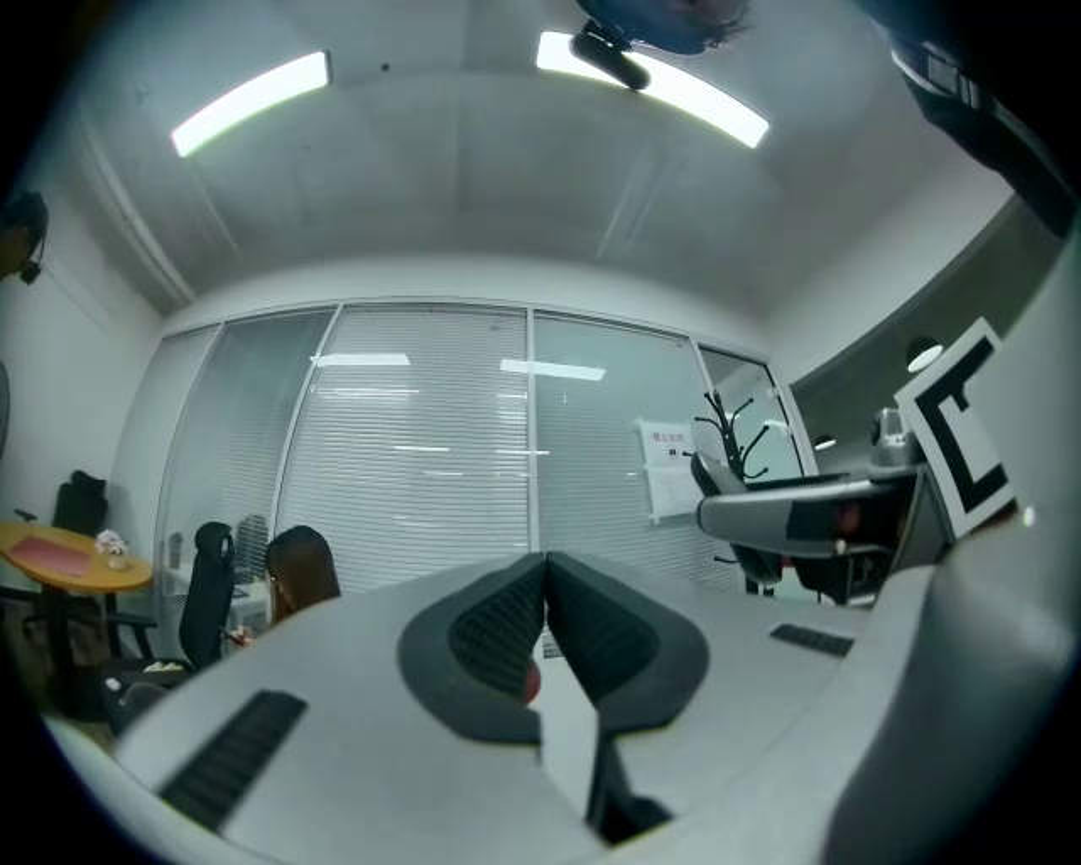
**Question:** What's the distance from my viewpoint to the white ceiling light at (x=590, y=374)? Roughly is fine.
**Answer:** 1.23 m from the camera.

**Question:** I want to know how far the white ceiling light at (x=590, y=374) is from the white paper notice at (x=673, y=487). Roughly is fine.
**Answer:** About 0.67 m.

